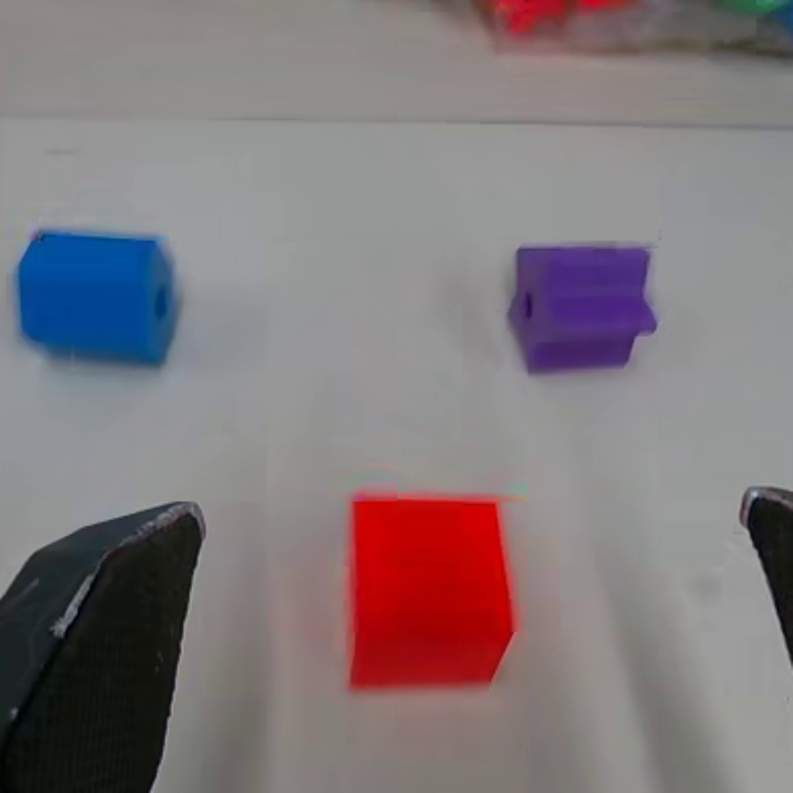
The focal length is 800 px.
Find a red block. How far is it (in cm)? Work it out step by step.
Position in the image: (431, 590)
Edges: (431, 496), (431, 688)
Size in pixels = 688 - 496 = 192 px
Real size: about 3.9 cm
Depth = focal length * real size / size in pixels = 800 * 3.9 / 192 = 16.2 cm
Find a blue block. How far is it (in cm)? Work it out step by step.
Position in the image: (96, 298)
Edges: (17, 292), (174, 302)
Size in pixels = sqrt((174 - 17)^2 + (302 - 292)^2) = 157 px
Real size: about 3.8 cm
Depth = focal length * real size / size in pixels = 800 * 3.8 / 157 = 19.4 cm
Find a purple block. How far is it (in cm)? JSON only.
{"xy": [579, 306], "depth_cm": 21.1}
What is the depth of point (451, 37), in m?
0.359
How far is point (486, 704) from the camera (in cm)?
16.3
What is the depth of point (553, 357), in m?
0.219
